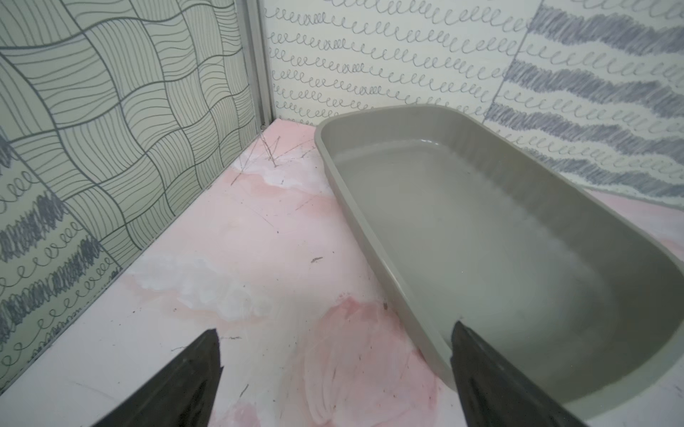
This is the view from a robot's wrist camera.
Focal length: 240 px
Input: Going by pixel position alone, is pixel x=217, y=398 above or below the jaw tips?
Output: below
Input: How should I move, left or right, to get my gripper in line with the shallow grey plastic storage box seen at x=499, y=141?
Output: right
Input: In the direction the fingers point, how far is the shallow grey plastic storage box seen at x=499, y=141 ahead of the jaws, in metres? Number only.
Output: 0.274
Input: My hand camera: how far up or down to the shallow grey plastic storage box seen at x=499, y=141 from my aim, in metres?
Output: 0.015 up
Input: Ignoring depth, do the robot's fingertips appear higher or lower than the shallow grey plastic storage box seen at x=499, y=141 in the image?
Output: lower
